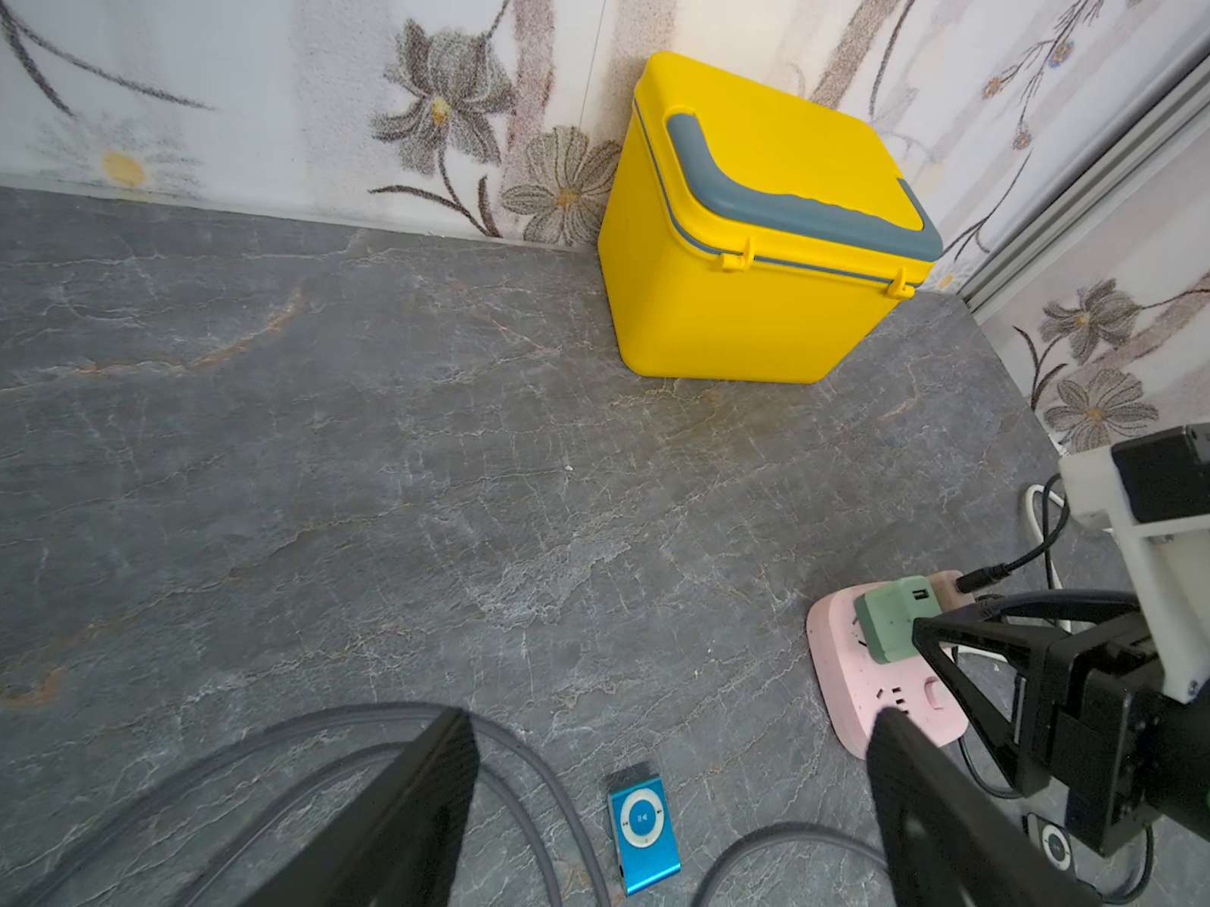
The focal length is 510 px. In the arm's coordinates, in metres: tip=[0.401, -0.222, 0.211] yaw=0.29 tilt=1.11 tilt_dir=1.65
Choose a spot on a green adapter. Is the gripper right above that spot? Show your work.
Green adapter: at (904, 599)
Spot straight below the gripper: (507, 785)
Offset right in the picture: about 0.207 m
Offset up in the picture: about 0.089 m
Picture right, in the arm's axes = (cos(yaw), sin(yaw)) = (cos(0.29), sin(0.29)) = (0.958, 0.286)
Picture up, in the arm's axes = (-sin(yaw), cos(yaw)) = (-0.286, 0.958)
Move = offset right * picture right + offset up * picture up = 0.207 * (0.958, 0.286) + 0.089 * (-0.286, 0.958) = (0.173, 0.144) m
Target = tip + move = (0.401, -0.222) + (0.173, 0.144) = (0.574, -0.078) m
Distance to move = sqrt(0.173^2 + 0.144^2) = 0.225 m
Lined up (within 0.02 m)? 0.225 >= 0.02, so no
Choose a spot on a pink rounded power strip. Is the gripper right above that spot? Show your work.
Pink rounded power strip: at (863, 685)
Spot straight below the gripper: (507, 785)
Offset right in the picture: about 0.202 m
Offset up in the picture: about 0.051 m
Picture right, in the arm's axes = (cos(yaw), sin(yaw)) = (cos(0.29), sin(0.29)) = (0.958, 0.286)
Picture up, in the arm's axes = (-sin(yaw), cos(yaw)) = (-0.286, 0.958)
Move = offset right * picture right + offset up * picture up = 0.202 * (0.958, 0.286) + 0.051 * (-0.286, 0.958) = (0.179, 0.107) m
Target = tip + move = (0.401, -0.222) + (0.179, 0.107) = (0.580, -0.115) m
Distance to move = sqrt(0.179^2 + 0.107^2) = 0.209 m
Lined up (within 0.02 m)? 0.209 >= 0.02, so no
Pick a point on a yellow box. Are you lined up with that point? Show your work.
Yellow box: at (762, 253)
Spot straight below the gripper: (507, 785)
Offset right in the picture: about 0.087 m
Offset up in the picture: about 0.254 m
Picture right, in the arm's axes = (cos(yaw), sin(yaw)) = (cos(0.29), sin(0.29)) = (0.958, 0.286)
Picture up, in the arm's axes = (-sin(yaw), cos(yaw)) = (-0.286, 0.958)
Move = offset right * picture right + offset up * picture up = 0.087 * (0.958, 0.286) + 0.254 * (-0.286, 0.958) = (0.011, 0.268) m
Target = tip + move = (0.401, -0.222) + (0.011, 0.268) = (0.412, 0.046) m
Distance to move = sqrt(0.011^2 + 0.268^2) = 0.268 m
Lined up (within 0.02 m)? 0.268 >= 0.02, so no
